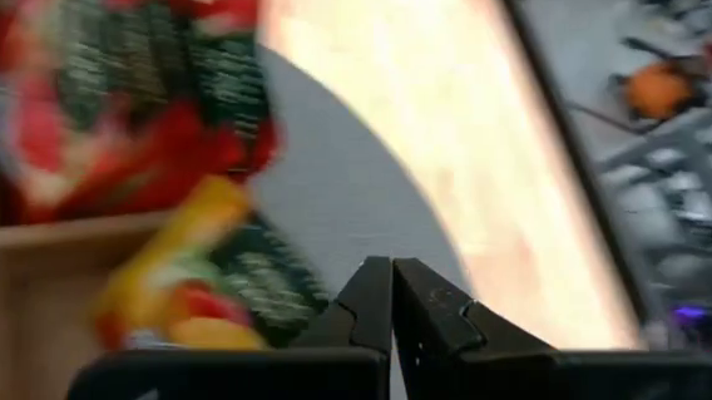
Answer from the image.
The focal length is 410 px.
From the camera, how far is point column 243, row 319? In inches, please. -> 4.4 in
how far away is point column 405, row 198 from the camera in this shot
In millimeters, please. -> 252 mm
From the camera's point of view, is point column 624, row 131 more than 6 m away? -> no
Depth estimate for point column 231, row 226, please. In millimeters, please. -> 111 mm
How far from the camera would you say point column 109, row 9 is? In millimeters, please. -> 105 mm
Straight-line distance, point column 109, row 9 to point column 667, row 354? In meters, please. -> 0.132 m
